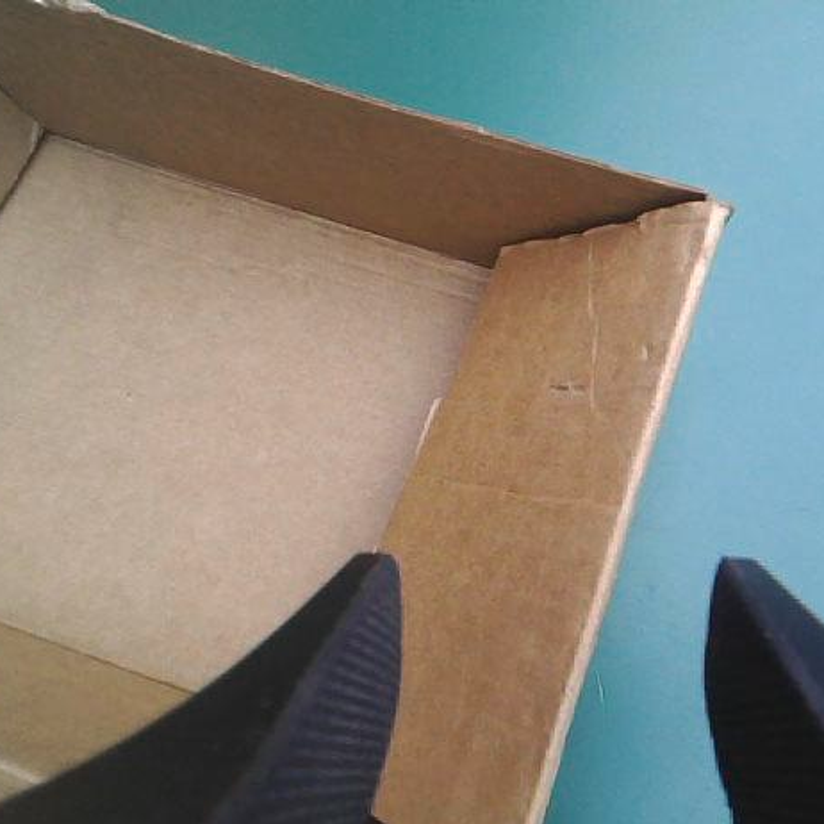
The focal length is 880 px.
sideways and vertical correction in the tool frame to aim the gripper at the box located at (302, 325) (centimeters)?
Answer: 9.4 left, 2.4 down
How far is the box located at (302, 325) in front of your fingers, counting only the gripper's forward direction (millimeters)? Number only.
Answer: 220
